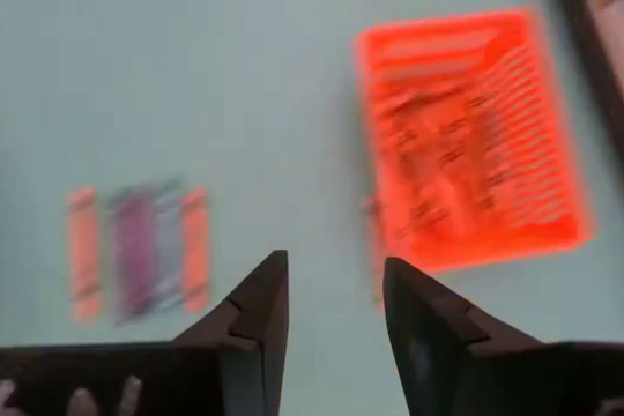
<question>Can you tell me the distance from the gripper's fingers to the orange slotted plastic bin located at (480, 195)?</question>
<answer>Approx. 20.5 cm</answer>
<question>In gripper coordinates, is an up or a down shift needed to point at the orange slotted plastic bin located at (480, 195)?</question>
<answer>Down</answer>
